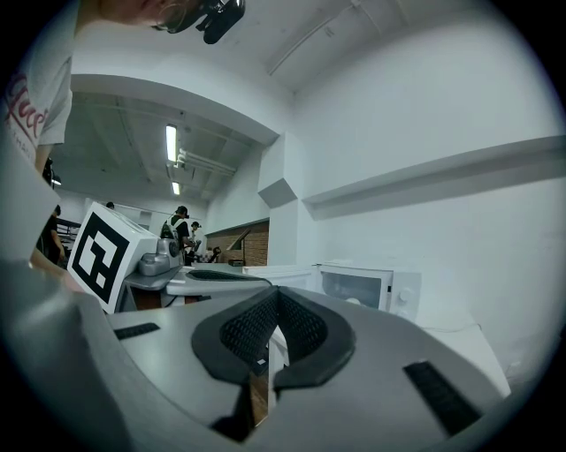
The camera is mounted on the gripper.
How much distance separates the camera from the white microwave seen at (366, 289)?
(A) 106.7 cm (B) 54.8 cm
B
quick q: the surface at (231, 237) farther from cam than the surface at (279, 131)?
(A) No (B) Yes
B
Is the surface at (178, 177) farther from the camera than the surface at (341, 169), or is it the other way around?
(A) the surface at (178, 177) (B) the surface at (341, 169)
A
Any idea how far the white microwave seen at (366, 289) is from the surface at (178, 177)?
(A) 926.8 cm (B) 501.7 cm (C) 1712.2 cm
B
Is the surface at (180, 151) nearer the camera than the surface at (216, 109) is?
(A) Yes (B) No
B
